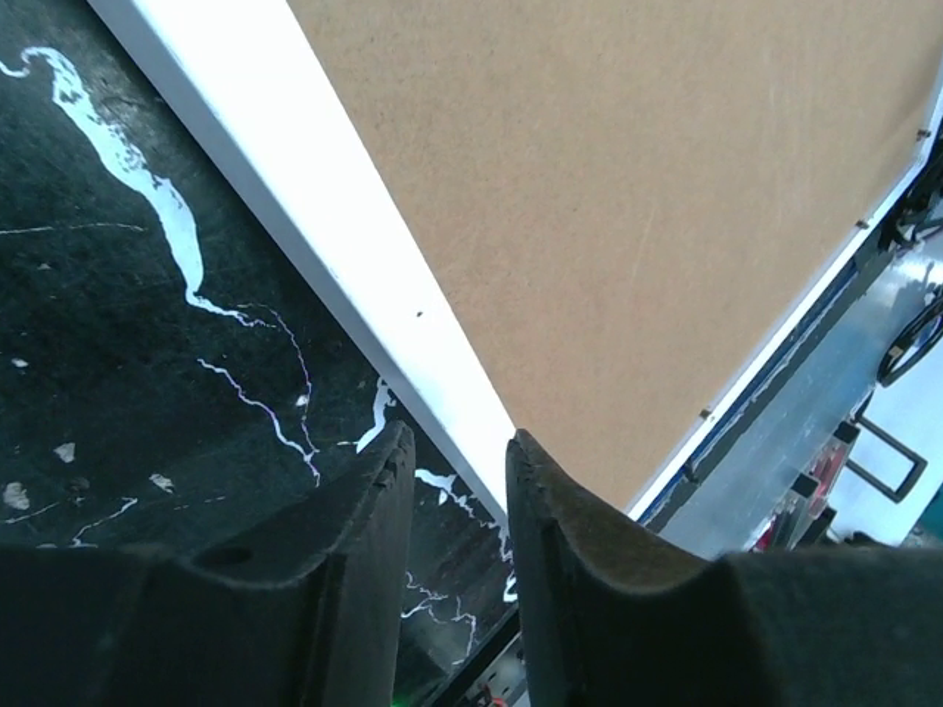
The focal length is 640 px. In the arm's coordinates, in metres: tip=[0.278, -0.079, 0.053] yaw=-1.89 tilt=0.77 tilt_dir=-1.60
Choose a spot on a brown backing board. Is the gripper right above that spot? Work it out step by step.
Brown backing board: pixel (637, 153)
Going straight down, the gripper lands at: (415, 402)
Gap right in the picture ≈ 0.085 m
Gap up in the picture ≈ 0.041 m
Picture right, in the arm's axes = (cos(yaw), sin(yaw)) = (cos(-1.89), sin(-1.89)) = (-0.314, -0.949)
Picture up, in the arm's axes = (-sin(yaw), cos(yaw)) = (0.949, -0.314)
Move = gap right * picture right + gap up * picture up = 0.085 * (-0.314, -0.949) + 0.041 * (0.949, -0.314) = (0.012, -0.094) m
Goal = tip + move = (0.278, -0.079) + (0.012, -0.094) = (0.290, -0.173) m
Length of the move = sqrt(0.012^2 + (-0.094)^2) = 0.095 m
Lined up (within 0.02 m)? 0.095 >= 0.02, so no
